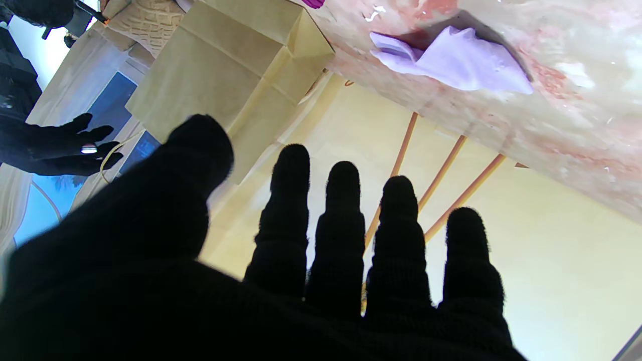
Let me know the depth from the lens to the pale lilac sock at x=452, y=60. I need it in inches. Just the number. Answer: 9
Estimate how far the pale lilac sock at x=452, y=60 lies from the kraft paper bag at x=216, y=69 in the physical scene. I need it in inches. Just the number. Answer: 13
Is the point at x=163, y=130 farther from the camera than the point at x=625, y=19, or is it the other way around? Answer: point at x=163, y=130
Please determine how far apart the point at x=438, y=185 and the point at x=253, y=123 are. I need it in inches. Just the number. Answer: 13
